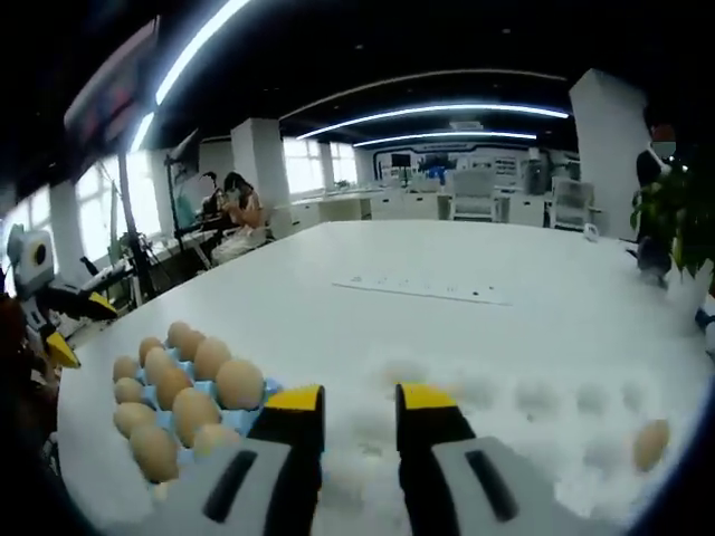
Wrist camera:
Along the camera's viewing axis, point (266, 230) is 2.076 m out.
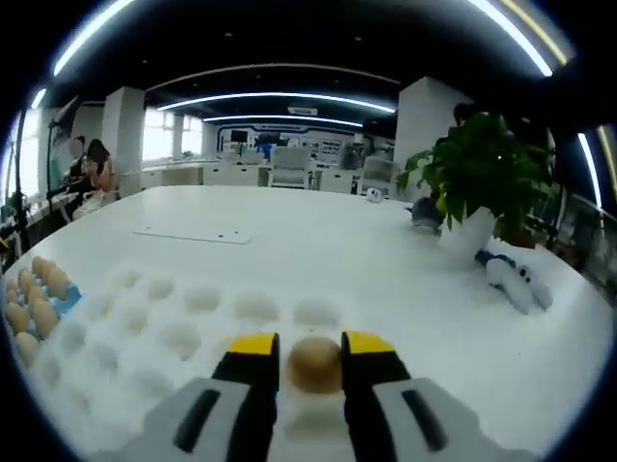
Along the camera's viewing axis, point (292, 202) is 0.670 m out.
